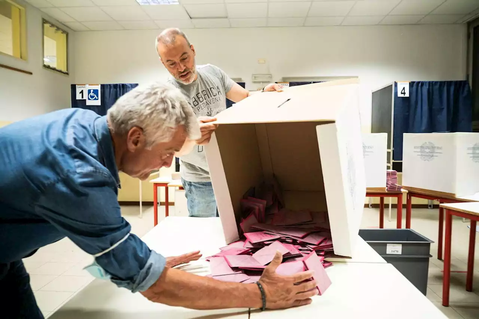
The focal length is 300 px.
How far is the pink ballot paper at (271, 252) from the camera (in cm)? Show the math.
Endpoints: (256, 260), (283, 245)
True size ≈ 8.4 cm
Apparent size = √((283 − 256)² + (260 − 245)²) = 31 px
Distance from the camera = focal length × true size / apparent size = 300 × 8.4 / 31 = 81.3 cm
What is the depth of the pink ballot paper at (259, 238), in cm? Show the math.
Endpoints: (246, 238), (279, 236)
True size ≈ 9.8 cm
Apparent size = √((279 − 246)² + (238 − 236)²) = 33 px
Distance from the camera = focal length × true size / apparent size = 300 × 9.8 / 33 = 89.1 cm
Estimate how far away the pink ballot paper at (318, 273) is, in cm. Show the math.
Endpoints: (308, 254), (325, 290)
True size ≈ 9.7 cm
Apparent size = √((325 − 308)² + (290 − 254)²) = 40 px
Distance from the camera = focal length × true size / apparent size = 300 × 9.7 / 40 = 72.8 cm
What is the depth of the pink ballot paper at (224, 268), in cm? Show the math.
Endpoints: (211, 274), (241, 271)
True size ≈ 7.8 cm
Apparent size = √((241 − 211)² + (274 − 271)²) = 30 px
Distance from the camera = focal length × true size / apparent size = 300 × 7.8 / 30 = 78.0 cm
